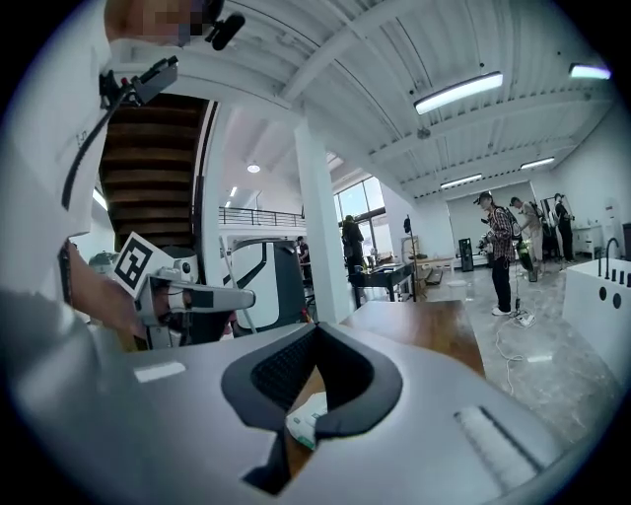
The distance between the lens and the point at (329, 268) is 1223 mm.
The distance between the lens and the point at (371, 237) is 6685 mm.
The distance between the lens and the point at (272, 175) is 6440 mm.
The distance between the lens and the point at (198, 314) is 148 mm.
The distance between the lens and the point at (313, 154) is 1320 mm.
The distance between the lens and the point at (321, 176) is 1343 mm.
